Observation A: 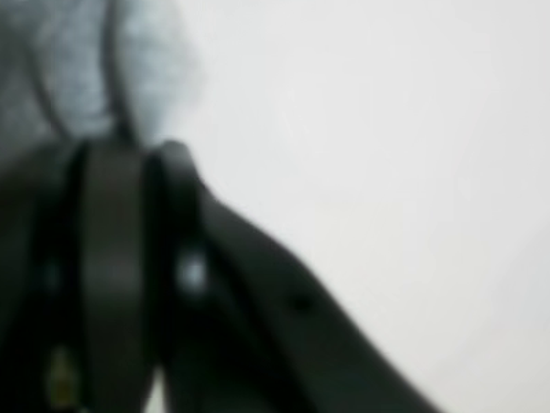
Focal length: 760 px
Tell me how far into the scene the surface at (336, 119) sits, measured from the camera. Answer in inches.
It's about 22.2 in away.

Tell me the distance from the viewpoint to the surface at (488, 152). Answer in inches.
Its depth is about 23.0 in.

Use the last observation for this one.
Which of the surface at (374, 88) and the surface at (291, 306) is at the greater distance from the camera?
The farther one is the surface at (374, 88).

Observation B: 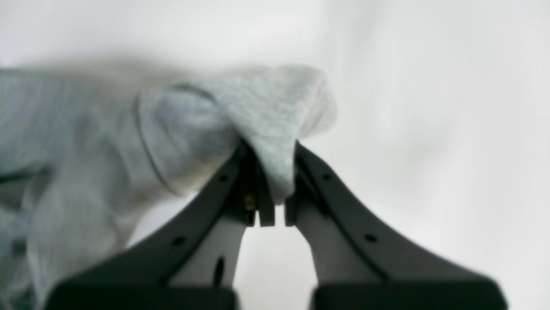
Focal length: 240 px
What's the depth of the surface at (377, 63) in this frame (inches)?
That's 7.9 in.

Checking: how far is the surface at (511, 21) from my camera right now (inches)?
The depth is 8.0 in.

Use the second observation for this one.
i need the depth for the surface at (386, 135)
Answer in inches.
About 7.6 in from the camera.

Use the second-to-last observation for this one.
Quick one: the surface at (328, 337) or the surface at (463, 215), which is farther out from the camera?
That's the surface at (463, 215).

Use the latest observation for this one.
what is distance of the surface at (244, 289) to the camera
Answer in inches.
I'd say 7.1 in.

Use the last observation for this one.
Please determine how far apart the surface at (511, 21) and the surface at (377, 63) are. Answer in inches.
Roughly 5.0 in.

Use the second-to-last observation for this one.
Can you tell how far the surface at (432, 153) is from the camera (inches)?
About 23.0 in from the camera.

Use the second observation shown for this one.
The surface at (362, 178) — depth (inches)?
7.5 in from the camera.

